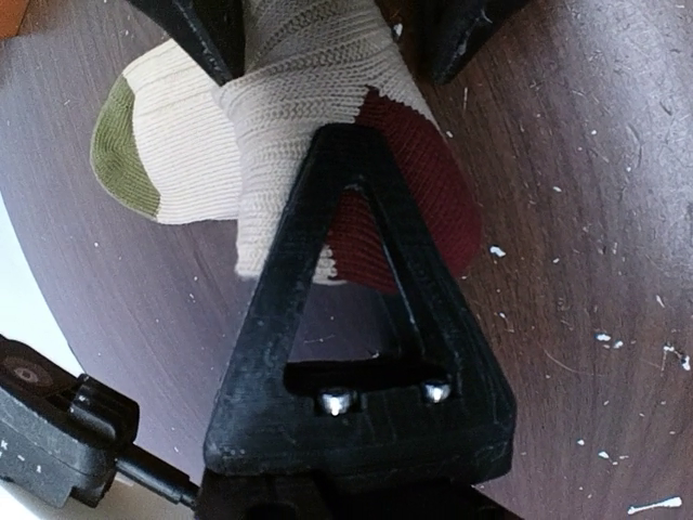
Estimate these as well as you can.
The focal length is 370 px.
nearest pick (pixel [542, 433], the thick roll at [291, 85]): The thick roll at [291, 85]
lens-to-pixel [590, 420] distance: 11.6 centimetres
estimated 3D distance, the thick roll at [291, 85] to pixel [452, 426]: 8.4 centimetres
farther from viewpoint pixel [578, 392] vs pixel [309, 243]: Pixel [578, 392]
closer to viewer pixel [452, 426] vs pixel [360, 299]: Pixel [452, 426]
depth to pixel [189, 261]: 18.4 centimetres
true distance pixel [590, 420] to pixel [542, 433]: 2.2 centimetres
